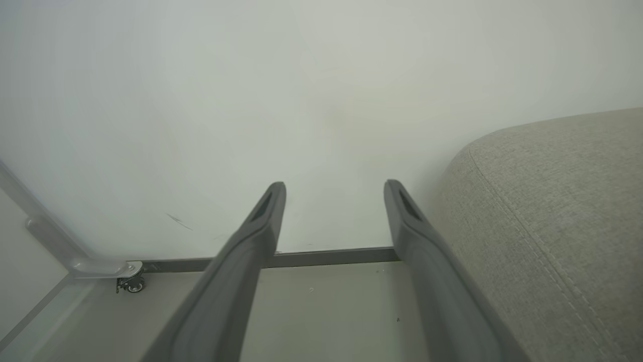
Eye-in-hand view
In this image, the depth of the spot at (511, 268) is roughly 0.189m.
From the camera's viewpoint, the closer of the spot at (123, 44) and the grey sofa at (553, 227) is the grey sofa at (553, 227).
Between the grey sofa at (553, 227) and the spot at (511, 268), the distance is 0.043m.
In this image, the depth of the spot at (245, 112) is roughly 0.387m.
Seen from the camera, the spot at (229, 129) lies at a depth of 0.408m.
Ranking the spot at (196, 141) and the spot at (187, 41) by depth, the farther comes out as the spot at (196, 141).
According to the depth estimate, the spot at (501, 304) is 0.191m from the camera.
